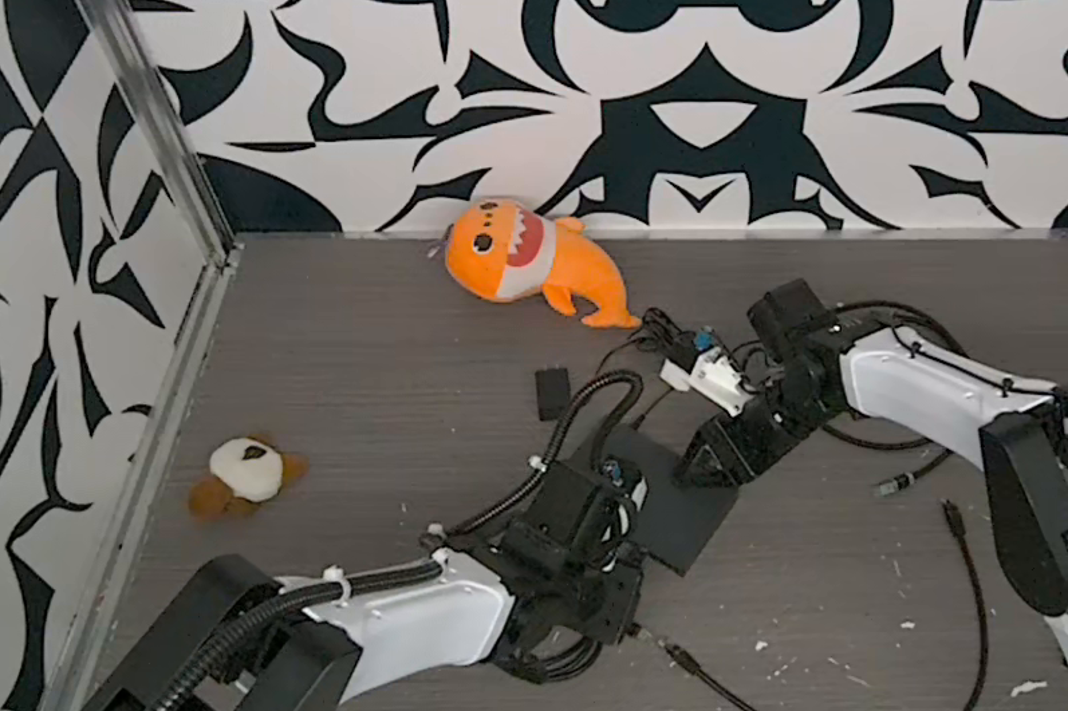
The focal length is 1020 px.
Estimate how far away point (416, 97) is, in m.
1.14
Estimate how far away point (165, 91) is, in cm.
111.7
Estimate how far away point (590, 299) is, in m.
1.16
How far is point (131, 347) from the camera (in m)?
1.12
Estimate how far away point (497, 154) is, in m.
1.19
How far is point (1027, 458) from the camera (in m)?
0.61
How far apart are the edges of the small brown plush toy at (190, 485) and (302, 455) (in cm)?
10.6
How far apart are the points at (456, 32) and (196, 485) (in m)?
0.53
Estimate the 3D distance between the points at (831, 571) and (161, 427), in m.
0.74
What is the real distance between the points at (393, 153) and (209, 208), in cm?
24.1
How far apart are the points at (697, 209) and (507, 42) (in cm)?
31.7
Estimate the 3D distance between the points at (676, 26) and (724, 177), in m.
0.22
